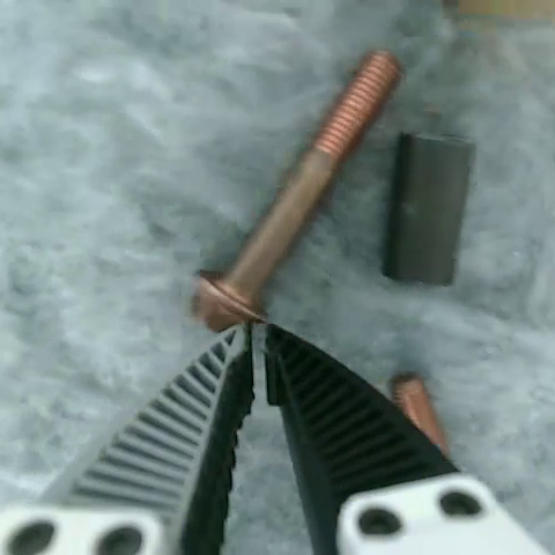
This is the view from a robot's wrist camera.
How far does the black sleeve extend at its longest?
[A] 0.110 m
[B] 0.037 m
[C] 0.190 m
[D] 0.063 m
B
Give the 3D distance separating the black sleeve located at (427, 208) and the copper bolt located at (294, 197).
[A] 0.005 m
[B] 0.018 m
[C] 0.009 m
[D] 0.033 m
D
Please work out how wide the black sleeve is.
0.019 m.
